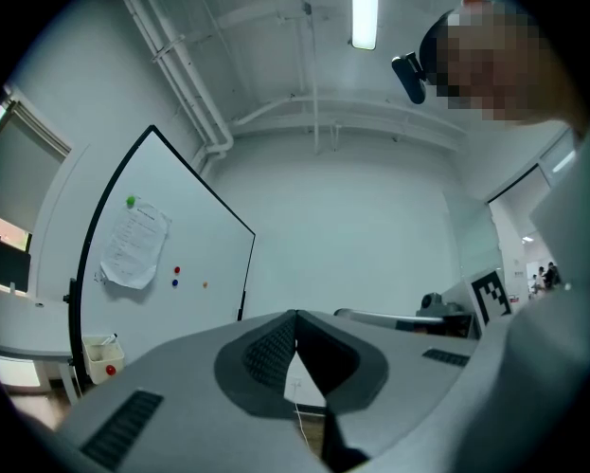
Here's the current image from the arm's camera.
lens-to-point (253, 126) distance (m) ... 1.80
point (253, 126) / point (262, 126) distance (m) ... 0.15
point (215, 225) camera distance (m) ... 0.81
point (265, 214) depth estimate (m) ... 1.53
